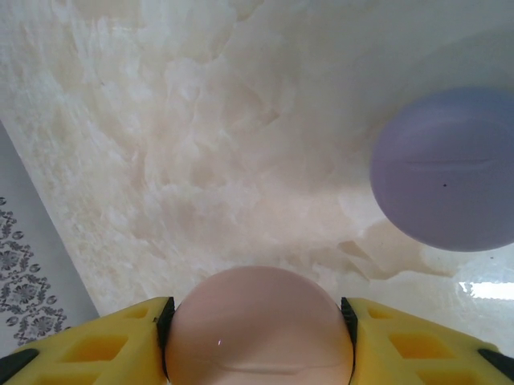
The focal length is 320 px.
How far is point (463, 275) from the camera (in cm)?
11.5
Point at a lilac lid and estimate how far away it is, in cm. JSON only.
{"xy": [446, 168], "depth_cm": 8.7}
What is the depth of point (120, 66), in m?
0.210
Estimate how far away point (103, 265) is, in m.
0.400
